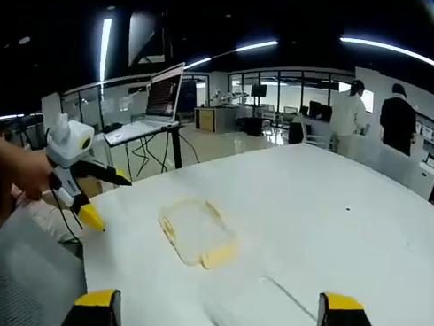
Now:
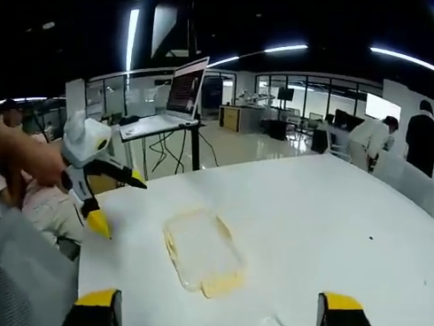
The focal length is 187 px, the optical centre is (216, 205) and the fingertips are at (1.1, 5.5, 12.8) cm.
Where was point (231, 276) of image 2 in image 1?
[226, 249]
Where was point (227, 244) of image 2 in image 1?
[218, 224]
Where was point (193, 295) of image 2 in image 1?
[193, 268]
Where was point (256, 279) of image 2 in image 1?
[248, 249]
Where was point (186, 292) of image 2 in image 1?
[186, 266]
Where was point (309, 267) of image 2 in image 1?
[296, 237]
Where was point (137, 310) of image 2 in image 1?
[143, 288]
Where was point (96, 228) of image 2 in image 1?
[90, 221]
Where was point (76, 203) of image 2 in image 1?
[67, 201]
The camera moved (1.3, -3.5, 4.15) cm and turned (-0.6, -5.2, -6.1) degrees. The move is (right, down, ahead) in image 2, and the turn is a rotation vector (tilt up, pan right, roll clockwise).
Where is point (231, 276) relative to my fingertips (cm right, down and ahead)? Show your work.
In image 1: (226, 249)
Lens distortion: too large to triangulate
Depth by eye ≈ 26.8 cm
Right of the camera ≈ 2.2 cm
Down from the camera ≈ 10.9 cm
From the fingertips = (right, down, depth) − fingertips = (2.2, 10.9, 26.8) − (1.1, 5.5, 12.8) = (1.1, 5.4, 14.0) cm
Would the fingertips close on that exact spot? no
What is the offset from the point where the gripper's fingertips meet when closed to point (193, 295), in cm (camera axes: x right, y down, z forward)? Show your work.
In image 1: (193, 268)
Lens distortion: too large to triangulate
Depth by eye ≈ 23.9 cm
Right of the camera ≈ -3.3 cm
Down from the camera ≈ 12.7 cm
From the fingertips = (right, down, depth) − fingertips = (-3.3, 12.7, 23.9) − (1.1, 5.5, 12.8) = (-4.4, 7.2, 11.1) cm
Would the fingertips close on that exact spot? no
